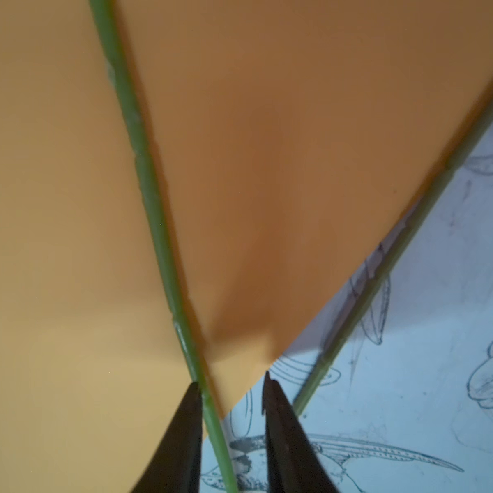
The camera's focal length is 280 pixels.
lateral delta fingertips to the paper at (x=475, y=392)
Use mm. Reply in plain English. The lateral offset of the paper at (x=475, y=392) from the gripper fingertips is 100 mm right.
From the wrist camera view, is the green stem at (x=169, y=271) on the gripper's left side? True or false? True.
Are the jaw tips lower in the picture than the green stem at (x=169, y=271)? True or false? True.
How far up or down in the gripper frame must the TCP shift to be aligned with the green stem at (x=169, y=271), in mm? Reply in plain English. In the wrist camera image, the vertical offset of the green stem at (x=169, y=271) from the gripper's pointing line is 38 mm up.
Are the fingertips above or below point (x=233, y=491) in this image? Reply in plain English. The fingertips appear above point (x=233, y=491) in the image.
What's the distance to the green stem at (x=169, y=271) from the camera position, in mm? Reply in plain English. The range from the camera to the green stem at (x=169, y=271) is 92 mm.
